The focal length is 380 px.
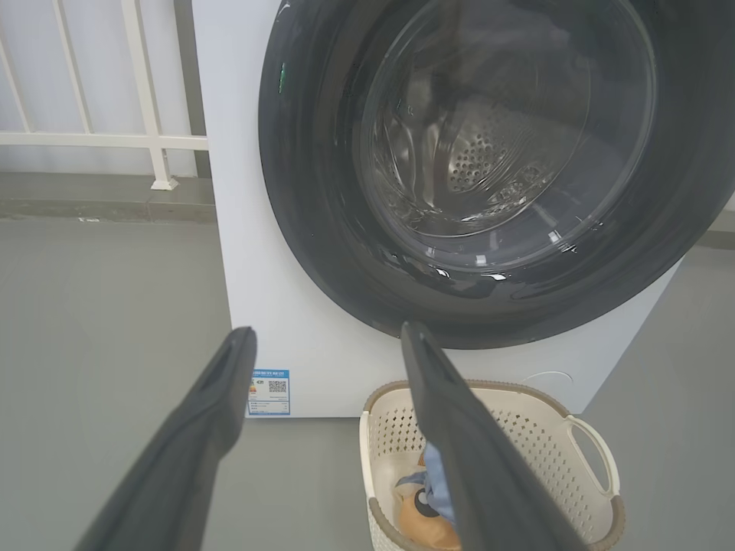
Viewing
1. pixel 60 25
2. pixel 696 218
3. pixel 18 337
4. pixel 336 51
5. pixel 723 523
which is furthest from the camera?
pixel 60 25

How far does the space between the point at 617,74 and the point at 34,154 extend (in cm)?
165.8

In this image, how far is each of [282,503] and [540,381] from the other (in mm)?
435

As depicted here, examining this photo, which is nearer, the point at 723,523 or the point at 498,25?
the point at 498,25

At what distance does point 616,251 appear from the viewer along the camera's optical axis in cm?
45.2

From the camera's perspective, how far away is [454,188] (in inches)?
18.65

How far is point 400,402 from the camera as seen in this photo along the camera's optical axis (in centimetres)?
54.9

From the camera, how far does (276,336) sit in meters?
0.504

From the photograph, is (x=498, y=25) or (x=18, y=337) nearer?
(x=498, y=25)

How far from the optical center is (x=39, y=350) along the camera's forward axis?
681 mm

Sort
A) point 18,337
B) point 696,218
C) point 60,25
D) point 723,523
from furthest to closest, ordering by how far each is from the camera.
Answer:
point 60,25
point 18,337
point 723,523
point 696,218

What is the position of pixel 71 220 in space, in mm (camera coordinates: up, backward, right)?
(182, -1164, -961)

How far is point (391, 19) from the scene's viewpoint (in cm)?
33.5

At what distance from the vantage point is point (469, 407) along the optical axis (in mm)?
77

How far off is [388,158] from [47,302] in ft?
2.845

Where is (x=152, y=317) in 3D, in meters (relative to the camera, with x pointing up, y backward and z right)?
(-0.094, -0.800, -0.473)

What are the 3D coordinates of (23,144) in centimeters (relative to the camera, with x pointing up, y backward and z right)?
(42.2, -112.3, -109.3)

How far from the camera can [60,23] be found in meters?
0.969

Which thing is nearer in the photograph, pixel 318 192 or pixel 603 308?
pixel 318 192

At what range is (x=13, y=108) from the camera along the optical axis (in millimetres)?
1071

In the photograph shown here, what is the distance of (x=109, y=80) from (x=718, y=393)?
173.2 centimetres

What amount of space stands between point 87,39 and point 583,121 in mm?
1283

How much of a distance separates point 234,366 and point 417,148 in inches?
15.69
